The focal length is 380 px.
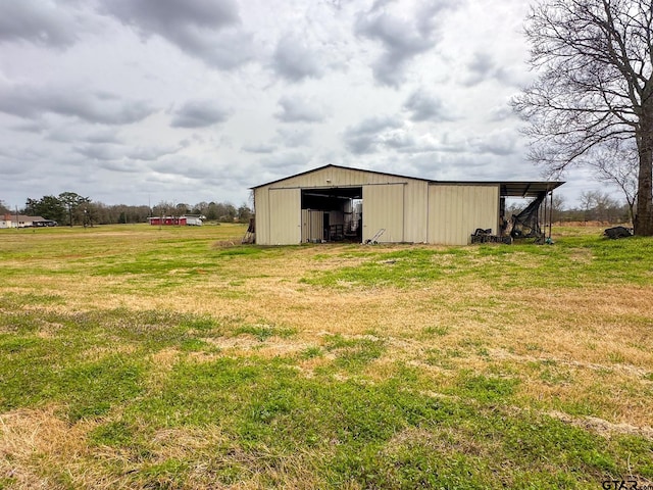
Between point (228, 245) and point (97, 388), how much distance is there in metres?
19.0

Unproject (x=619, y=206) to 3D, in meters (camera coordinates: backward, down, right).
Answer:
(-39.50, -3.94, 30.21)

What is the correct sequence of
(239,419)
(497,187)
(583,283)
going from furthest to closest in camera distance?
(497,187) → (583,283) → (239,419)

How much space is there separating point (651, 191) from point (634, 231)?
1.71 meters

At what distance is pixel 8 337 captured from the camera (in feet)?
17.0

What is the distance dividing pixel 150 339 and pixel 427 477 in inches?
159

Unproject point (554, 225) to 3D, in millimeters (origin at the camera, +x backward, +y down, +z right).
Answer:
(-38250, -1984, 22745)

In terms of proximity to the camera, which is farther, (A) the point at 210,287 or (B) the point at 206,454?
(A) the point at 210,287

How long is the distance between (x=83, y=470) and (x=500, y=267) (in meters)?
11.0

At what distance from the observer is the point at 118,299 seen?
784 centimetres

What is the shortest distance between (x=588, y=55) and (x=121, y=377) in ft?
63.6

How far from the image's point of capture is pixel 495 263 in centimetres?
1193

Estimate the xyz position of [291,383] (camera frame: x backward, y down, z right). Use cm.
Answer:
(-366, 132, -34)

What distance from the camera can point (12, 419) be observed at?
123 inches

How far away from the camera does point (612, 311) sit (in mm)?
6344

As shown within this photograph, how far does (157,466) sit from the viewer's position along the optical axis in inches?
99.1

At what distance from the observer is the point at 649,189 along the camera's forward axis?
1574cm

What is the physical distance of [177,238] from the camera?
3559 centimetres

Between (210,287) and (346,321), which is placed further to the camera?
(210,287)

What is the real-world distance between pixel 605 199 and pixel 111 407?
164ft

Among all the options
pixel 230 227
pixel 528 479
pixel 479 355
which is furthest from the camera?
pixel 230 227

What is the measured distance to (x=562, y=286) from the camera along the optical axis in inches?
338

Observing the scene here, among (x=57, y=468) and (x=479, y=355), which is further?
(x=479, y=355)
